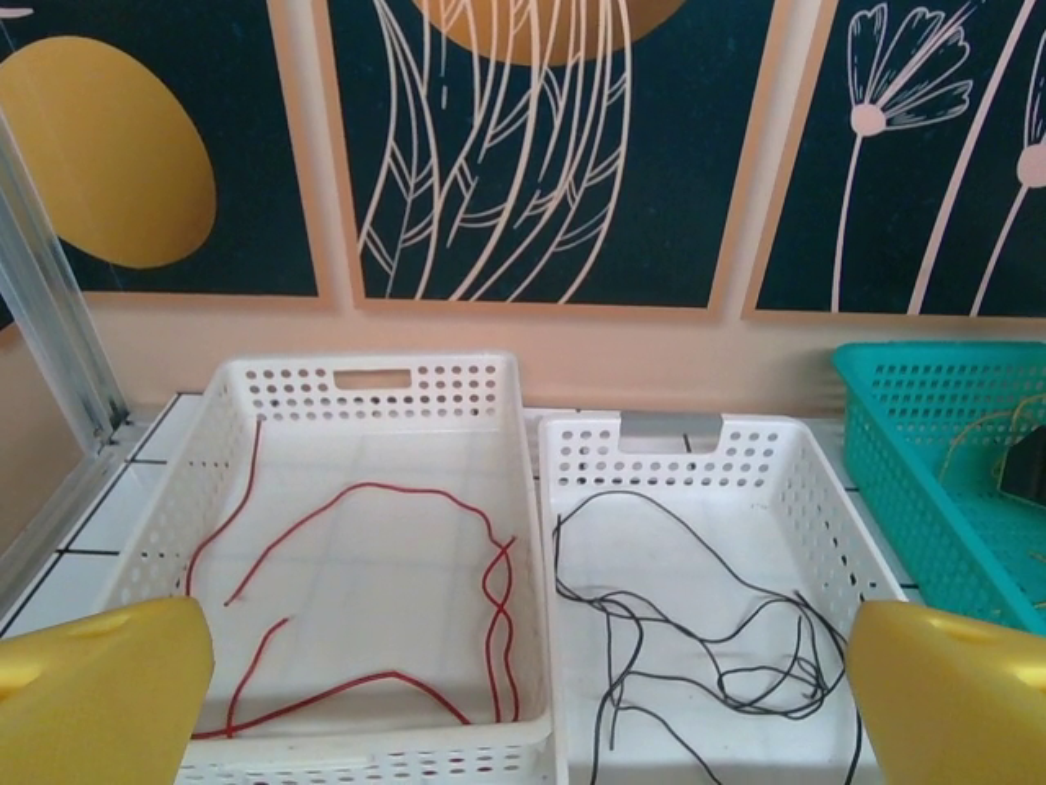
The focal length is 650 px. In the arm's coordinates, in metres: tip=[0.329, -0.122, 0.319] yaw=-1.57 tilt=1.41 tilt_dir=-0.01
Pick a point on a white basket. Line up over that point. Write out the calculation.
White basket: at (376, 584)
Going straight down, the gripper lands: below the image
Error right in the image ~ -0.093 m
Error up in the image ~ 0.243 m
Image right, in the arm's axes = (cos(yaw), sin(yaw)) = (cos(-1.57), sin(-1.57)) = (0.001, -1.000)
Image up, in the arm's axes = (-sin(yaw), cos(yaw)) = (1.000, 0.001)
Move = error right * image right + error up * image up = -0.093 * (0.001, -1.000) + 0.243 * (1.000, 0.001) = (0.243, 0.093) m
Target = tip + move = (0.329, -0.122) + (0.243, 0.093) = (0.572, -0.029) m
Length of the move = sqrt(0.243**2 + 0.093**2) = 0.260 m
Lined up before moving (within 0.02 m)? 0.260 >= 0.02, so no
